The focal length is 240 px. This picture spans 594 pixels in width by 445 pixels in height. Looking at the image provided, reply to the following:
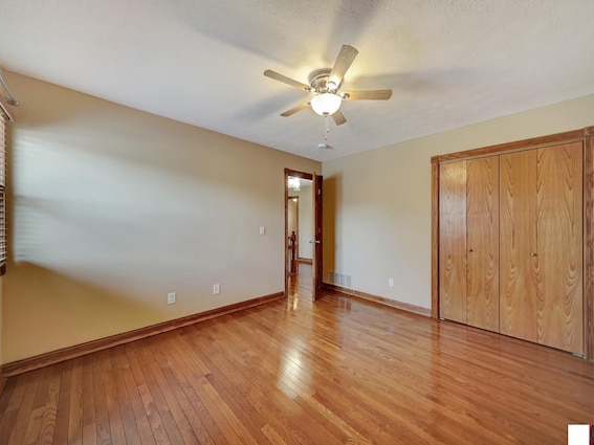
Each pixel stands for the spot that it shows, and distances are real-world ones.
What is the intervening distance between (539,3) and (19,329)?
4324 mm

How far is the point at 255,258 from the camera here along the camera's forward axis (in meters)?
3.75

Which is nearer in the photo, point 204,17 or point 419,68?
point 204,17

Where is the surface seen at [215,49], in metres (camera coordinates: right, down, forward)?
(-0.57, -1.23, 1.73)

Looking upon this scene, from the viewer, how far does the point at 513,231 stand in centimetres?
252

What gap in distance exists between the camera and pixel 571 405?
1554mm

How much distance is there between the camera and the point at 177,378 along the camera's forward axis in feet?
6.65

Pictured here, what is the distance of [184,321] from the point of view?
9.97 ft

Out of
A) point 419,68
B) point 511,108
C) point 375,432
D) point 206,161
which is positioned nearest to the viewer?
point 375,432

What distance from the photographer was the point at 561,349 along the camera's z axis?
222cm

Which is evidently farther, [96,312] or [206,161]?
[206,161]

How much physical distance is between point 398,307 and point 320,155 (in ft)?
9.37

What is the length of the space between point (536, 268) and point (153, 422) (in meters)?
3.64

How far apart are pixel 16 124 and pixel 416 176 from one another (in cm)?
426

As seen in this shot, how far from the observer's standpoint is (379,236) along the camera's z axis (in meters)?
3.77

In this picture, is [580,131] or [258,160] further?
[258,160]

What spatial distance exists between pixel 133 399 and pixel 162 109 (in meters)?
2.70

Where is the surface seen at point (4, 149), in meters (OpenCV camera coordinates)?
(-2.35, -0.59, 2.06)

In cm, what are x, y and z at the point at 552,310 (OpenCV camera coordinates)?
(261, 90, 228)

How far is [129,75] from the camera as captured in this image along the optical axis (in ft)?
6.90

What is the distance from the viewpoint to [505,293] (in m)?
2.57

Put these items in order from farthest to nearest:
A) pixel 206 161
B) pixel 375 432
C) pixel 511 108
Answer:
pixel 206 161
pixel 511 108
pixel 375 432

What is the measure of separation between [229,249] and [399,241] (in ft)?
8.25
